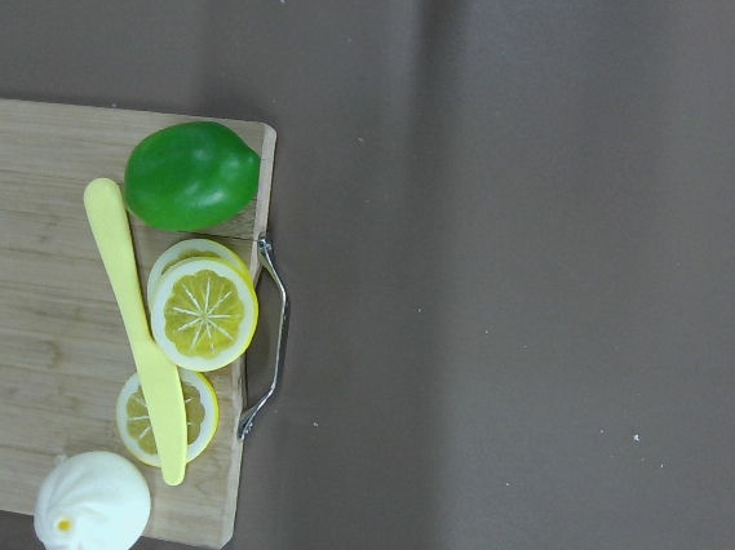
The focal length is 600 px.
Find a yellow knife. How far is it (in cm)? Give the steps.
Position in the image: (159, 377)
Endpoints: (99, 178), (184, 472)
Size in pixels = sqrt((184 - 99)**2 + (472 - 178)**2) = 306 px
Real size ~ 16.9 cm
Depth = focal length * real size / size in pixels = 600 * 16.9 / 306 = 33.1 cm
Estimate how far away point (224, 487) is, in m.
0.33
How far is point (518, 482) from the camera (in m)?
0.33
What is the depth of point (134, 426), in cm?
33.1
